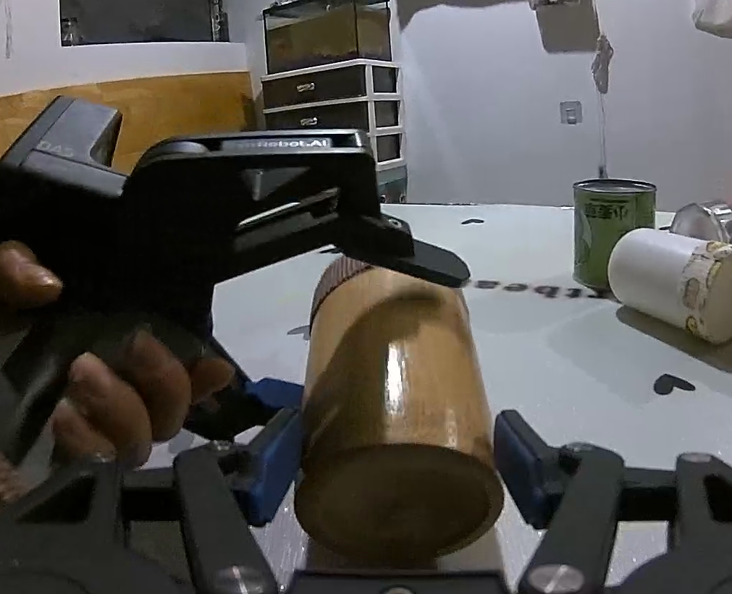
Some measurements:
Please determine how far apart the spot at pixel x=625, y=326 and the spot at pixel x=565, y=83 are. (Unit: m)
1.054 m
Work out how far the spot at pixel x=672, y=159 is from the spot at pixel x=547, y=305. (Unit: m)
0.985 m
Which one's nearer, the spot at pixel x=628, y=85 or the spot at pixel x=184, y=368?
the spot at pixel x=184, y=368
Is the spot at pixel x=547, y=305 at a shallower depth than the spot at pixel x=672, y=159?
yes
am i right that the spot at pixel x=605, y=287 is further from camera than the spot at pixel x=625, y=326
yes
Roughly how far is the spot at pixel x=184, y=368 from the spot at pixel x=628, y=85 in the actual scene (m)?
1.274 m
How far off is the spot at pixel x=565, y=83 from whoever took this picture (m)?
1.187 m
